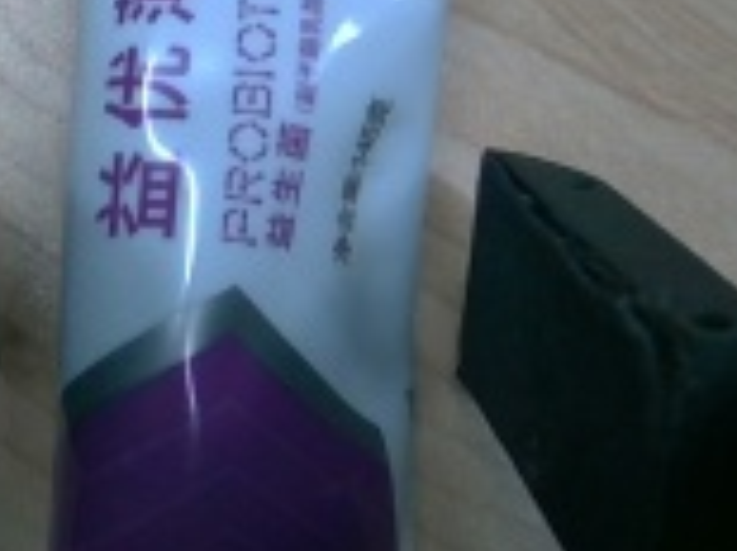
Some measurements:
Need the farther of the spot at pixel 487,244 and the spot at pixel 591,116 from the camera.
the spot at pixel 591,116
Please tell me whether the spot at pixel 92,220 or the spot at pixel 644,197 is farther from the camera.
the spot at pixel 644,197
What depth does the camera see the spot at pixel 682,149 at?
12.5cm
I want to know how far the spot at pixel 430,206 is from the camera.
11.8cm
